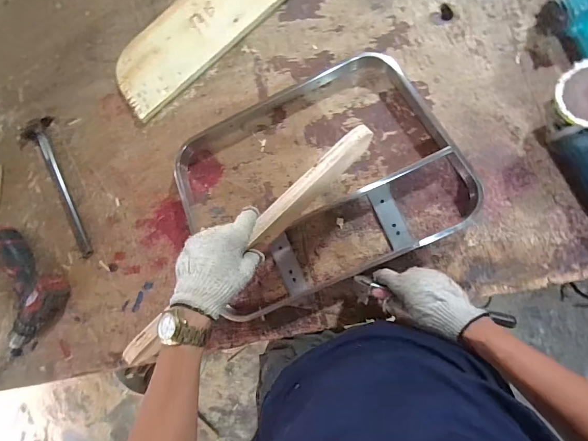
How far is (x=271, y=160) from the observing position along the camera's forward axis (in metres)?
0.660

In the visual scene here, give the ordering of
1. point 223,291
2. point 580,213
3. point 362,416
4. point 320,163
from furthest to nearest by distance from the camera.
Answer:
point 580,213
point 320,163
point 223,291
point 362,416

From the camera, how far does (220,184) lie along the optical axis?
66.7cm

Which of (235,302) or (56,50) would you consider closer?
(235,302)

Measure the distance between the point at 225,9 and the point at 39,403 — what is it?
1.566m

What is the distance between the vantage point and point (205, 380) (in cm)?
132.7

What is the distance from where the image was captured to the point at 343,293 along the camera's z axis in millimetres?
624

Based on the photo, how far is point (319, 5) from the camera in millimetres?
663

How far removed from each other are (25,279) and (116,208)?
20.3 centimetres

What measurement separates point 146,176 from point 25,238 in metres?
0.264

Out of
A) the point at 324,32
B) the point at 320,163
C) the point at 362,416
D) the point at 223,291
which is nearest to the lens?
the point at 362,416

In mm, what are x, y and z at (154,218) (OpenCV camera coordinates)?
(-263, -5, 676)

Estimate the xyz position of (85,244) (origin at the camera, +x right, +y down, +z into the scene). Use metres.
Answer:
(-0.399, 0.046, 0.681)

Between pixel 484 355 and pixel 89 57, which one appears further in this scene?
pixel 89 57

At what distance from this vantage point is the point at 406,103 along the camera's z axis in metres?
0.637

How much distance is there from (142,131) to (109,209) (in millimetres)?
161

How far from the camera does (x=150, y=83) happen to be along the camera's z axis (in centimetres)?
67.5

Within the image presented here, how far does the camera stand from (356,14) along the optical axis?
2.150 feet

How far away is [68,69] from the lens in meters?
0.697

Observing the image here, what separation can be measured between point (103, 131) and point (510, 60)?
743mm

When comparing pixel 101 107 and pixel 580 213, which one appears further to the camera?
pixel 101 107

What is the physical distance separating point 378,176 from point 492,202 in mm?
187

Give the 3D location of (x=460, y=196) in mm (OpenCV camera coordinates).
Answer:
(274, -40, 614)
